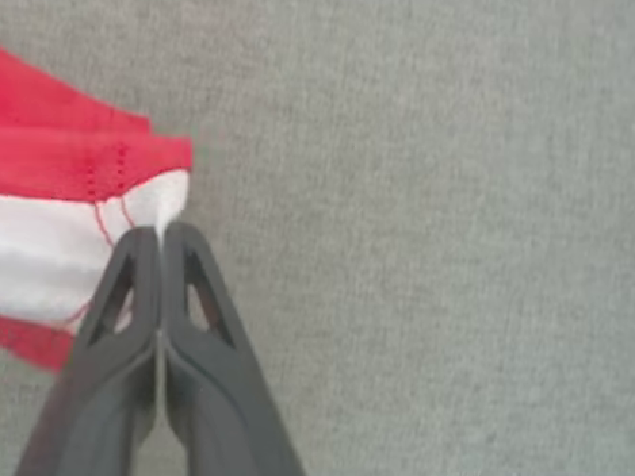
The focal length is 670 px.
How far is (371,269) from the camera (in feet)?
0.78

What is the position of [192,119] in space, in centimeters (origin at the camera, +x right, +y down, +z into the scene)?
(-4.2, -4.1, 22.2)

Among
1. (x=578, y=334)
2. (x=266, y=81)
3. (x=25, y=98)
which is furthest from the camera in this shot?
(x=578, y=334)

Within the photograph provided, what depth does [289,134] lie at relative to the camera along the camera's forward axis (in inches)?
9.12

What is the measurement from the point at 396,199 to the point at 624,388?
0.11 m

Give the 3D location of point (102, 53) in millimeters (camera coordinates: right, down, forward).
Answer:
(-73, -64, 215)

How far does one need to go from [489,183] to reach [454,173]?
0.045 feet

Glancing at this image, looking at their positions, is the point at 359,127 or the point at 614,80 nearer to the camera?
the point at 359,127

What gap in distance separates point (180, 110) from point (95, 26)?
0.04 m

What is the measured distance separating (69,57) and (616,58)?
0.678 feet

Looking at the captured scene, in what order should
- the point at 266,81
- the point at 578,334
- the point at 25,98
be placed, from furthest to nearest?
the point at 578,334 > the point at 266,81 > the point at 25,98

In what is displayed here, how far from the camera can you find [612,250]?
265mm

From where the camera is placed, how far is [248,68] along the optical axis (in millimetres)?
230

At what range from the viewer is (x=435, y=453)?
238 millimetres

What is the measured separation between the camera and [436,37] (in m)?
0.25

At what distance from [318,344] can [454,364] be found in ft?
0.16

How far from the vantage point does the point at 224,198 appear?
0.730 ft

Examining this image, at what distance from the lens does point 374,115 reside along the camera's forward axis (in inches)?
9.52

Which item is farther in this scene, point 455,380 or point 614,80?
point 614,80

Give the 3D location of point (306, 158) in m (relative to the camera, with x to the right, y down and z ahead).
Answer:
(-0.004, -0.028, 0.233)

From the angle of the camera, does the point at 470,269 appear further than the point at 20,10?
Yes

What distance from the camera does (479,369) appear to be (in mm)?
245

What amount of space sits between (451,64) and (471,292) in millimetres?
83
